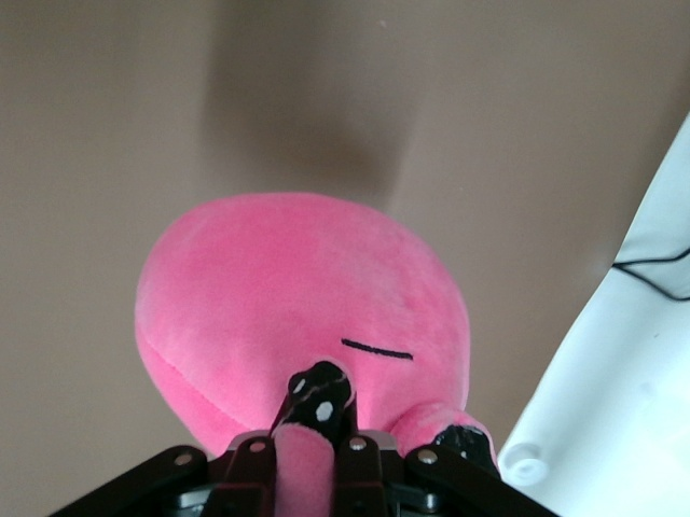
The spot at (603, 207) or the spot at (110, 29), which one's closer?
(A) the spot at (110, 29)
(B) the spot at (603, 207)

(A) the spot at (110, 29)

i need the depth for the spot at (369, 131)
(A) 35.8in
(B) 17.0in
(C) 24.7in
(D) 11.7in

(B) 17.0in

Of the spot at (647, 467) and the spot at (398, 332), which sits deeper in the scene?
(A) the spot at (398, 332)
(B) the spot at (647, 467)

(B) the spot at (647, 467)

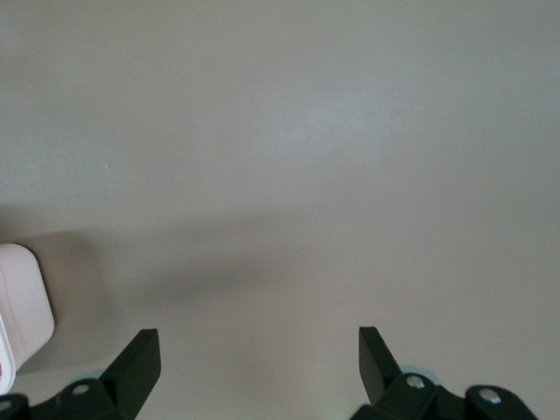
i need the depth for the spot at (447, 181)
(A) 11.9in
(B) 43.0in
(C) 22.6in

(C) 22.6in

